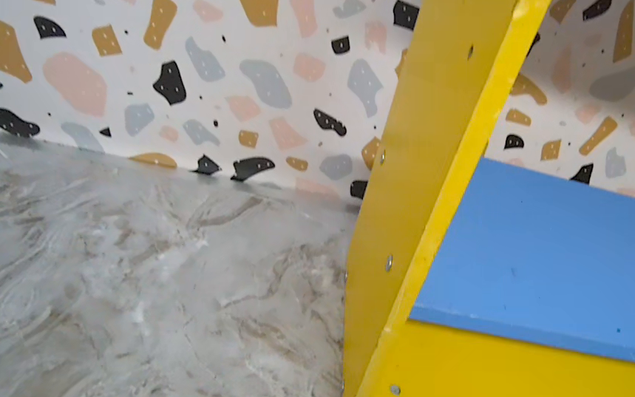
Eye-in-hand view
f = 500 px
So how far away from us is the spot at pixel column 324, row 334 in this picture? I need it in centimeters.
44.5 cm

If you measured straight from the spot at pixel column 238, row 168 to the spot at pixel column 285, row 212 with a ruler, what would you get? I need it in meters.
0.089 m

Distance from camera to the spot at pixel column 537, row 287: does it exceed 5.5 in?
Yes

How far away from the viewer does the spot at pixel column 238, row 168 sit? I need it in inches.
24.5 in

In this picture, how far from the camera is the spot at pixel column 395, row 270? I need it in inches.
11.8 in

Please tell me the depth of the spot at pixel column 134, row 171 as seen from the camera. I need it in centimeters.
57.1 cm

